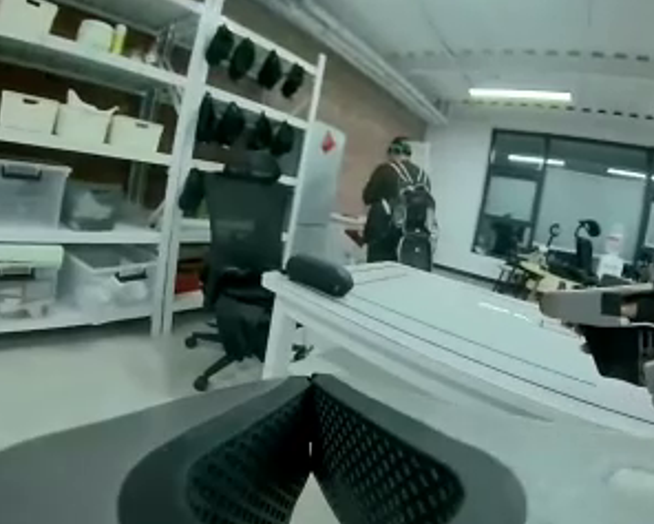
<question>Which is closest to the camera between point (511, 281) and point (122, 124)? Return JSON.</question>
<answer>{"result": "point (122, 124)"}</answer>
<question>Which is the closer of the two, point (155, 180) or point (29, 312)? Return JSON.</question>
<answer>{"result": "point (29, 312)"}</answer>
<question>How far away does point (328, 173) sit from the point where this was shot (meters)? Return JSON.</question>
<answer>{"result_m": 2.7}</answer>
